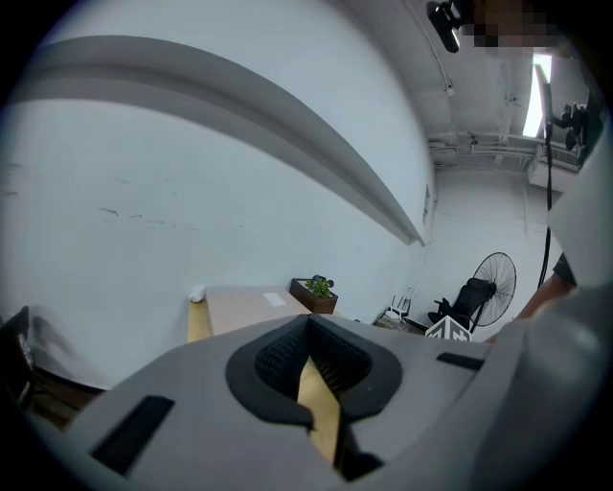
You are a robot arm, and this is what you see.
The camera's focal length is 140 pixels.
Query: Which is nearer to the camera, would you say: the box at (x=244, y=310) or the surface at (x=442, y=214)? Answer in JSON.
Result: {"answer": "box at (x=244, y=310)"}
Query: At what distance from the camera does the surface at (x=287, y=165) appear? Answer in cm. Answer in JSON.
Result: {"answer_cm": 55.6}
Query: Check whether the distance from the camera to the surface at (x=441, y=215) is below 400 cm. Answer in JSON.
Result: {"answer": true}
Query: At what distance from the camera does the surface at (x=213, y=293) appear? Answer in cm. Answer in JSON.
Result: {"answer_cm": 42.0}
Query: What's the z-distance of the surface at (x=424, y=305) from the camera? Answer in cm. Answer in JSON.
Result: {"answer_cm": 186.5}
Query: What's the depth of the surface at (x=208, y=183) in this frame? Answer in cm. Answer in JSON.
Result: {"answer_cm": 39.8}
